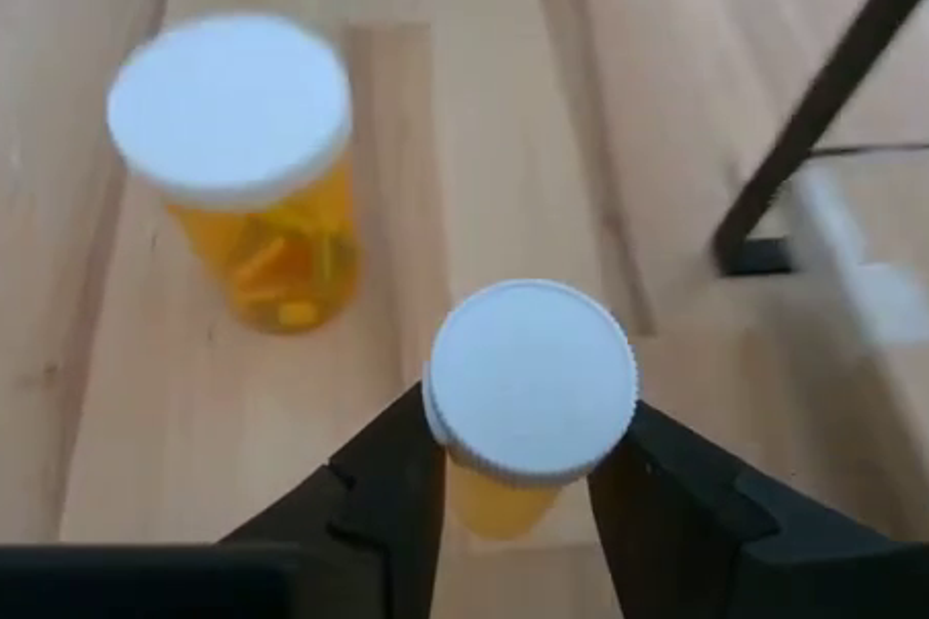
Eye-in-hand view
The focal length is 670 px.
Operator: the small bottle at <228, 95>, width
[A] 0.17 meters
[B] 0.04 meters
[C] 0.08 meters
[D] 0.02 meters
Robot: [B] 0.04 meters
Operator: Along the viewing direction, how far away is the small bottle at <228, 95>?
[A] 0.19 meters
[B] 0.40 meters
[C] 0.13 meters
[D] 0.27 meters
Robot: [C] 0.13 meters
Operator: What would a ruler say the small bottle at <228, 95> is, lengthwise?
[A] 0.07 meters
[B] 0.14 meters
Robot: [A] 0.07 meters
